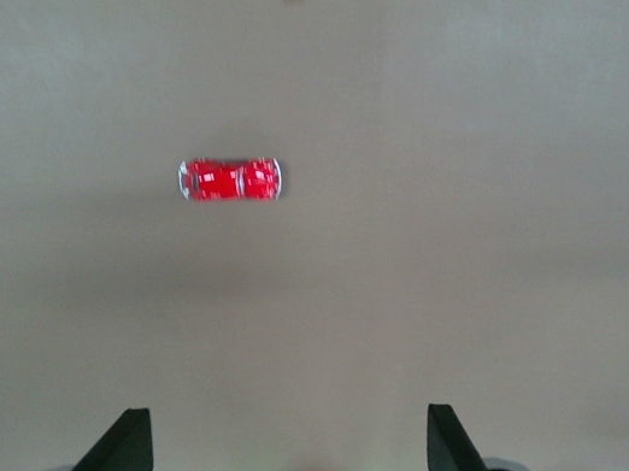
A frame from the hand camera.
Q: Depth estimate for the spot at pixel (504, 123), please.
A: 51.6 cm.
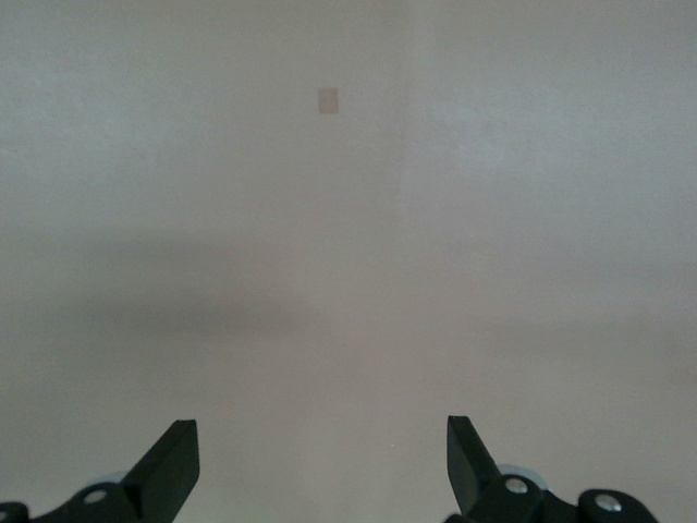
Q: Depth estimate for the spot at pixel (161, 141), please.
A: 50.2 cm.
